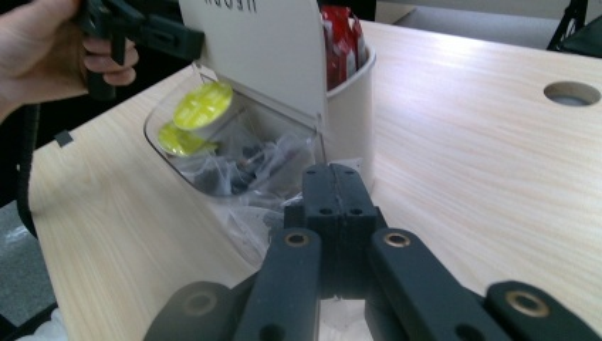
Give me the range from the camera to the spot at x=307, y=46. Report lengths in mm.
Somewhere near 161 millimetres.
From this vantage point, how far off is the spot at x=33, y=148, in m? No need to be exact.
Somewhere near 0.34 metres.
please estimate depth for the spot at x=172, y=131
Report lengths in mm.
264 millimetres, roughly.
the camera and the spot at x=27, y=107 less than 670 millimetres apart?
Yes.
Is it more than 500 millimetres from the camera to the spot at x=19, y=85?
No.
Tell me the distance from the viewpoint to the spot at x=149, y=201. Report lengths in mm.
350 millimetres or so.
